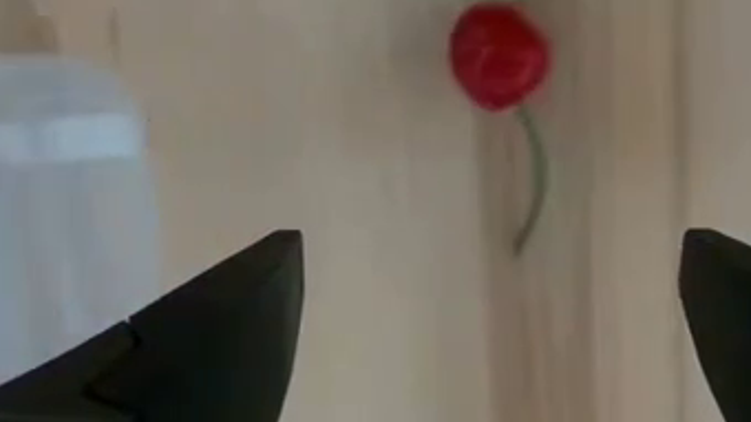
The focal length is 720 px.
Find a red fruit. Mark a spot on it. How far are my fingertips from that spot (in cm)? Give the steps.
Where the fingertips would meet: pixel (510, 259), depth ≈ 10.9 cm
Red fruit: pixel (498, 40), depth ≈ 16.3 cm
Forward = object depth − fingertip depth = 16.3 − 10.9 = 5.4 cm
Right of the fingertips ≈ 0.2 cm
Down from the fingertips ≈ -4.0 cm
Distance = √(forward² + right² + down²) = √(5.4² + 0.2² + (-4.0)²) = 6.7 cm
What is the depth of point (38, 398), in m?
0.058
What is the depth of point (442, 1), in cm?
17.8
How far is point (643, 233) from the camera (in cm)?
18.5
